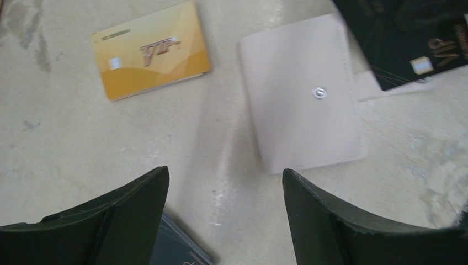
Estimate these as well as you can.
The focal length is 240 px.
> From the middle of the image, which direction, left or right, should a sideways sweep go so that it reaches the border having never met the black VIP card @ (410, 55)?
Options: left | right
left
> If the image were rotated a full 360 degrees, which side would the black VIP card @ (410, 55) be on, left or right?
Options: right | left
right
